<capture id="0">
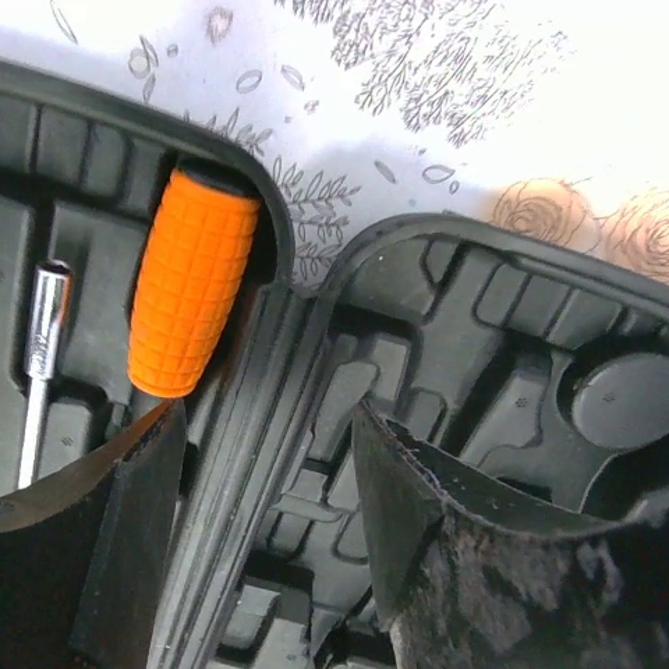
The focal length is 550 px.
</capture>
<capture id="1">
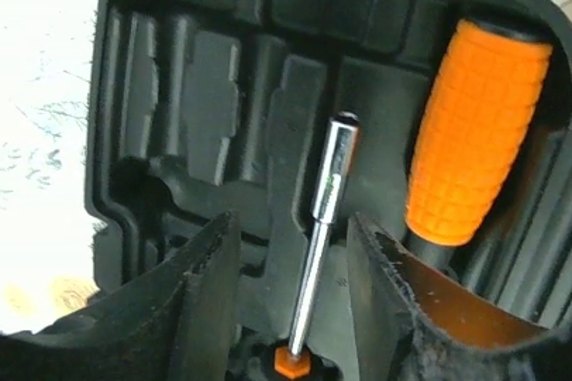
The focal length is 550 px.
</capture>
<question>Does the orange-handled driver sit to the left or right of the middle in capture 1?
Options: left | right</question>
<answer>right</answer>
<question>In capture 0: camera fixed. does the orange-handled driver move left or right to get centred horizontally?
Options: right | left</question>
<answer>right</answer>
